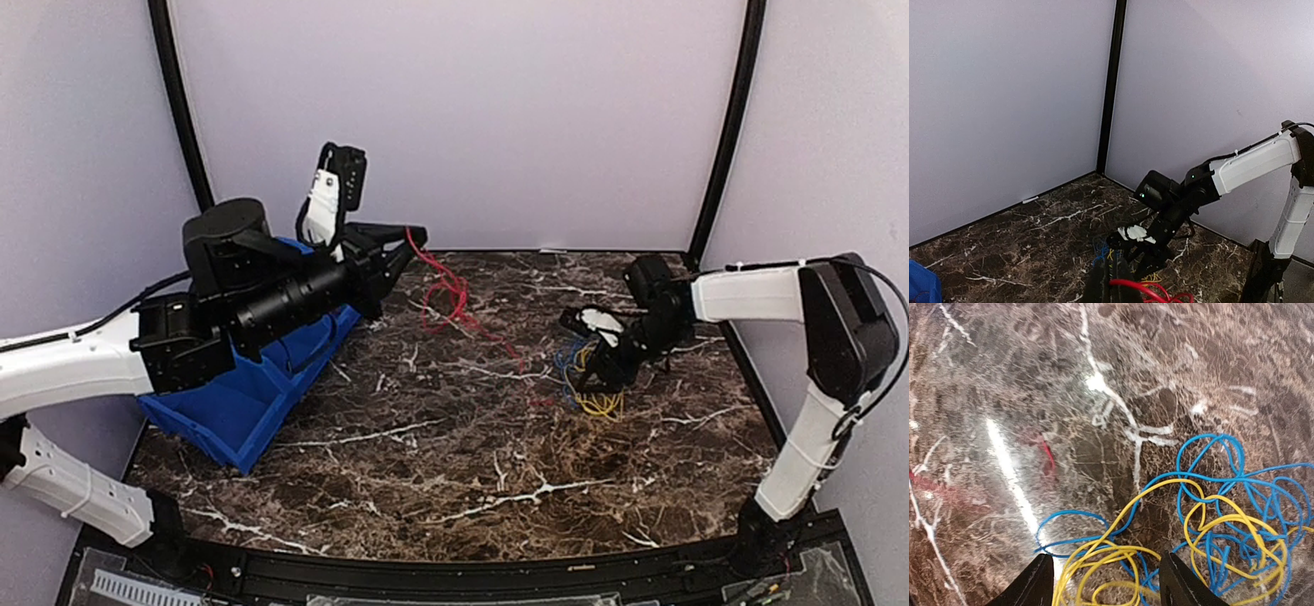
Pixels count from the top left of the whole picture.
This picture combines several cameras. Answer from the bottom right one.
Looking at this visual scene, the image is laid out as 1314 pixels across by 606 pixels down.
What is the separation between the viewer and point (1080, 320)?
0.527ft

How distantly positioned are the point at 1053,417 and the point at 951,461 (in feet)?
0.359

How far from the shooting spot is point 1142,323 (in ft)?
0.496

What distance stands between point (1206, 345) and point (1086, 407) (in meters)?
0.105

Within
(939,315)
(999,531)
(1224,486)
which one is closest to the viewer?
(1224,486)

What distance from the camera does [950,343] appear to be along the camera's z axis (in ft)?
0.622

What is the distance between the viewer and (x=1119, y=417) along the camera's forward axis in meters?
0.144

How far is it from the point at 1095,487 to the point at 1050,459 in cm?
3.8

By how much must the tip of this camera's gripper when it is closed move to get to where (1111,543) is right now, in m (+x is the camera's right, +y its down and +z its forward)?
(0.003, 0.005, 0.038)

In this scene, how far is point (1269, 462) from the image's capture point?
123 millimetres

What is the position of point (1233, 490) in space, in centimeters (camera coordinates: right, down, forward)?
(8.4, 2.3, 12.5)

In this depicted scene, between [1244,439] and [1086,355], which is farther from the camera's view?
[1086,355]

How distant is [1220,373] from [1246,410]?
33 millimetres

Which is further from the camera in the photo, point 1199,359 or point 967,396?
point 967,396

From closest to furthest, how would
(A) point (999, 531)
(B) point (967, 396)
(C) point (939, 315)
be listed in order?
(A) point (999, 531)
(B) point (967, 396)
(C) point (939, 315)

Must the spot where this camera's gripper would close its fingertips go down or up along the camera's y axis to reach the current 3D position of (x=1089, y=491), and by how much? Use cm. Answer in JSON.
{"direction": "up", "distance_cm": 2.8}

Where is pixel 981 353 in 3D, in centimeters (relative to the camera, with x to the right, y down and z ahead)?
(-12.3, -10.1, 17.5)

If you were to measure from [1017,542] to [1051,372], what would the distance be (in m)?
0.132

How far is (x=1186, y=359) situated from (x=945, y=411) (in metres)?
0.222

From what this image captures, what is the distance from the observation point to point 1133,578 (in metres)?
0.128

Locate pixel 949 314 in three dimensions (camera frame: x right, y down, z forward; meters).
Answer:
(-0.218, -0.196, 0.203)

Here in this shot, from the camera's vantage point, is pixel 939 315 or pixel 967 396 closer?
pixel 967 396

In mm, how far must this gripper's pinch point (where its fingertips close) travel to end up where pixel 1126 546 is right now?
39

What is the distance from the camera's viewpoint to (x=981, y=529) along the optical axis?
15.0 cm

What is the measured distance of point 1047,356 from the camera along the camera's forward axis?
16.0cm

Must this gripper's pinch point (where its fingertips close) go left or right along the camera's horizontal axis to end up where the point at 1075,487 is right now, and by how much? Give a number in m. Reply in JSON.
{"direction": "left", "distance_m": 0.021}

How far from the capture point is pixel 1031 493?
147 mm
